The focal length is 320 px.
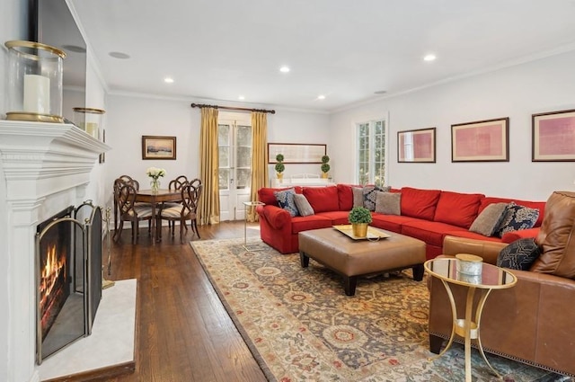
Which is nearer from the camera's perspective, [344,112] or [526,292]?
[526,292]

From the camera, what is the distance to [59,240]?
227 centimetres

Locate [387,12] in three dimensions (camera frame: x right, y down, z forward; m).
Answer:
(0.89, -1.59, 2.88)

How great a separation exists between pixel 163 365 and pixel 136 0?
2829mm

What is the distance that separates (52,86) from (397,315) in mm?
2866

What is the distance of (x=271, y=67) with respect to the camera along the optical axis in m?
4.58

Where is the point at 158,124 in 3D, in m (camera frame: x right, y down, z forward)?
(-2.56, -1.32, 6.43)

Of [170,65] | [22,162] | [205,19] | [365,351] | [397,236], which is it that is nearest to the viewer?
[22,162]

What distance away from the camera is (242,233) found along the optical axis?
593 cm

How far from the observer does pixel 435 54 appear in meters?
3.98

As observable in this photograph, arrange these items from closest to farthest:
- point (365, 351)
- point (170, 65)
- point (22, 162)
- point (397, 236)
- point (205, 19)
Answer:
1. point (22, 162)
2. point (365, 351)
3. point (205, 19)
4. point (397, 236)
5. point (170, 65)

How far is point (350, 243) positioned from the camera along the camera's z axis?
3.38 m

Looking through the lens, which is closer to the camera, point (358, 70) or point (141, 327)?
point (141, 327)

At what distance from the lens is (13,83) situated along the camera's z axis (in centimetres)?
150

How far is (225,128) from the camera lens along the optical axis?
23.2ft

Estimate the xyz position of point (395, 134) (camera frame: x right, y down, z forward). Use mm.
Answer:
(2052, -1073, 6137)

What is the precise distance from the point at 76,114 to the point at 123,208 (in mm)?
2948

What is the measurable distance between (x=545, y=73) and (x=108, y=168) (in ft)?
22.5

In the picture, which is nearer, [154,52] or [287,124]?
[154,52]

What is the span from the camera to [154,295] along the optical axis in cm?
311

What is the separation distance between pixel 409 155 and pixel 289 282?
360 cm

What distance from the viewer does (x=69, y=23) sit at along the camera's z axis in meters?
2.36

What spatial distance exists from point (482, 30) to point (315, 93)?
3211 mm
